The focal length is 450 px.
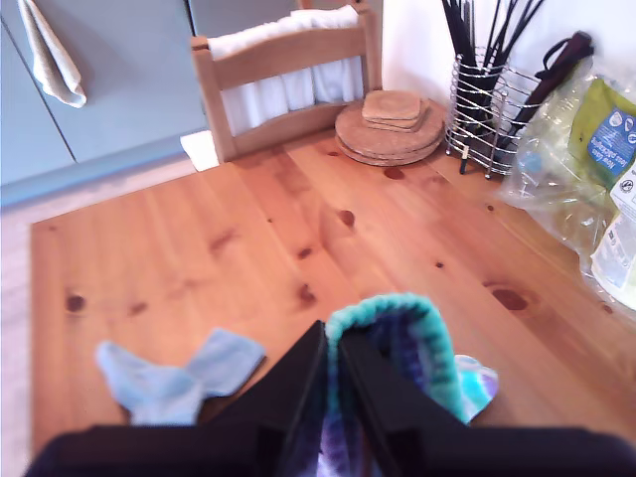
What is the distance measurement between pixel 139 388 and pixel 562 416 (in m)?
0.40

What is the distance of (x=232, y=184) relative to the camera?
72.6 cm

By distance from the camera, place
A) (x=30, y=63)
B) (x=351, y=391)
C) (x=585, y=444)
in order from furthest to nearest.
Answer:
(x=30, y=63), (x=351, y=391), (x=585, y=444)

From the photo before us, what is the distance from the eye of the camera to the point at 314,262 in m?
0.59

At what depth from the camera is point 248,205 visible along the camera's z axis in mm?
685

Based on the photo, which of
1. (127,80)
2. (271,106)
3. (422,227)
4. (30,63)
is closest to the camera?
(422,227)

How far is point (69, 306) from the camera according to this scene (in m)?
0.56

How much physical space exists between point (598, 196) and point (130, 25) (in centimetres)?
169.8

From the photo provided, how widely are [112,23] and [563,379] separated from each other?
1.80 m

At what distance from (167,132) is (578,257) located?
5.929 ft

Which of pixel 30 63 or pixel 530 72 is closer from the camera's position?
pixel 530 72

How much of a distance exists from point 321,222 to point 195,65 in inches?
12.70

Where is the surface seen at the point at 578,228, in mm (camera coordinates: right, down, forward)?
(313, -16, 558)

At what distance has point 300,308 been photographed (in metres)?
0.54

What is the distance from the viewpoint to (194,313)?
541 mm

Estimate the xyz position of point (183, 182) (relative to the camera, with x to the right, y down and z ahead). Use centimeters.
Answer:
(-23.2, -9.6, 73.9)

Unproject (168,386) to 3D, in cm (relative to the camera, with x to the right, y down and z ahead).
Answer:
(-14.6, 13.6, 42.3)

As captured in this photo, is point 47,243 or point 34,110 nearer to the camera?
point 47,243

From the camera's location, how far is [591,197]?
54.7cm

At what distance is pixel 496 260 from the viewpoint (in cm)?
57.4

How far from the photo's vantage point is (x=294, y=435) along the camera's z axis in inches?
3.13

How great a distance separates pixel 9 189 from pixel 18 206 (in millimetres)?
83

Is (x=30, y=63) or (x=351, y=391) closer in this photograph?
(x=351, y=391)
